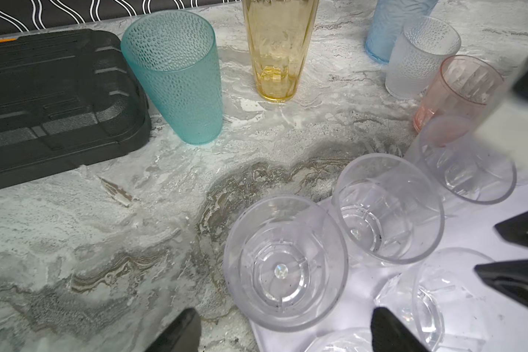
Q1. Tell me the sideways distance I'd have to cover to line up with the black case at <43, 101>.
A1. Left 23 cm.

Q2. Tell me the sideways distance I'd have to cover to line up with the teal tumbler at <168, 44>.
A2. Left 12 cm.

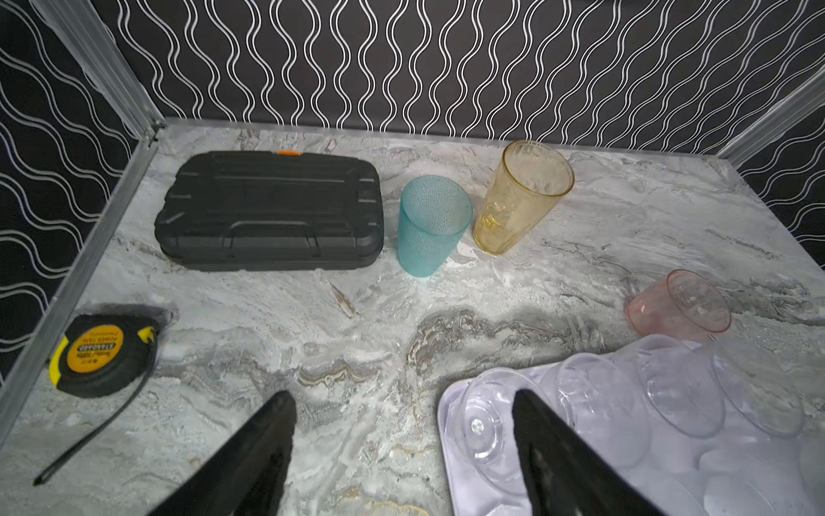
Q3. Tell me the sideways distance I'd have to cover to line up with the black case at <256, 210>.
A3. Left 17 cm.

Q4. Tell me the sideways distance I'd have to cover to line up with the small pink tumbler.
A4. Right 31 cm.

